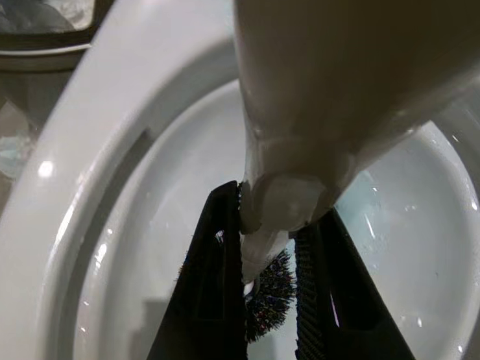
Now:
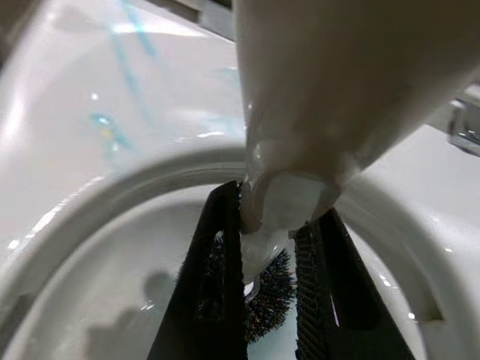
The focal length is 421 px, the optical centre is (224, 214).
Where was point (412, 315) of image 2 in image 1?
[475, 206]
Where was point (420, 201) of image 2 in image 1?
out of view
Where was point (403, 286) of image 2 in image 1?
[473, 178]
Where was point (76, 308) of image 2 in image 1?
[181, 162]
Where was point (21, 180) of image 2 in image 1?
[161, 27]
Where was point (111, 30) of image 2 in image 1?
out of view
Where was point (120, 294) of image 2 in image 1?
[216, 160]
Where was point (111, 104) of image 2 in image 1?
out of view
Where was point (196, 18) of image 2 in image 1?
out of view
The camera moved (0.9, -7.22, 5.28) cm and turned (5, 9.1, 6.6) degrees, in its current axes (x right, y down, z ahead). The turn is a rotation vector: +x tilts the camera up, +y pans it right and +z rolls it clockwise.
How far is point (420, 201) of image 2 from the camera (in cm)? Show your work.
Same point in image 1: out of view, so can't triangulate
Depth by eye ~ 25.4 cm
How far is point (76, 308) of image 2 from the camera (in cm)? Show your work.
Same point in image 1: (181, 162)
Lens distortion: small
With the camera's turn undone = (181, 162) rotated by (-5, -9.1, -6.6) degrees = (109, 207)
Parallax in y = 207 - 308 = -101 px
Pixels from centre = 207 - 214 = -7 px
Depth = (focal length * move down - pixels from centre * move ahead) / parallax = (421 * (-7.22) - (-7) * 5.28) / (-101) = (-3039.62 - (-36.96)) / (-101) = -3002.66 / (-101) = 29.7 cm
